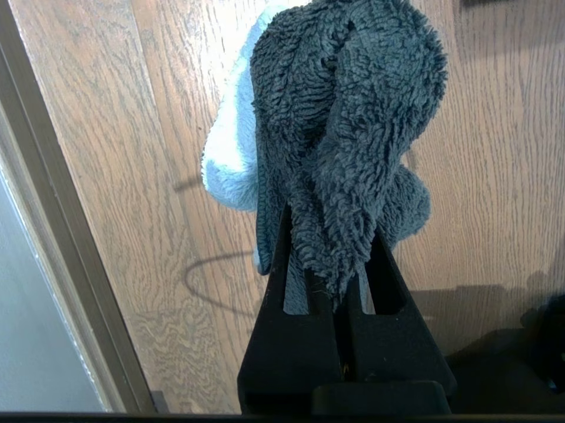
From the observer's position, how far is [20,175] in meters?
0.417

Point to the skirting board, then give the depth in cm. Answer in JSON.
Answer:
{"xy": [39, 194], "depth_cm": 43.2}

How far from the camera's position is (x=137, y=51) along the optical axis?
0.413 metres

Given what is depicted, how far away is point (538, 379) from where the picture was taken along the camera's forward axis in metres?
0.477

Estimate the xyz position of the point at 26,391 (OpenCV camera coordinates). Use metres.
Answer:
(-0.290, 0.205, 0.430)

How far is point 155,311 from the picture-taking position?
1.819 feet

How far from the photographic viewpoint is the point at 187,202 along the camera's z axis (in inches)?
18.93

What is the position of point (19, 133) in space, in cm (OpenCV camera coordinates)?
(-28.2, -8.4, 41.1)

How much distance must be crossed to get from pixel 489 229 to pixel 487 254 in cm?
3.6

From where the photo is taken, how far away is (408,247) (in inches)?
19.04

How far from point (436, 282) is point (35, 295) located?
49.9 cm

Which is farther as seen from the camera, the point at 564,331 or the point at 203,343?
the point at 203,343

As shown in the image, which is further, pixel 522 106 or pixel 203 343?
pixel 203 343

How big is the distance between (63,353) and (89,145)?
265 mm

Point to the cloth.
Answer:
(339, 117)

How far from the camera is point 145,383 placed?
0.618m

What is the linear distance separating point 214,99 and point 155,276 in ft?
0.848

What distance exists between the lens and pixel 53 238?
450 mm
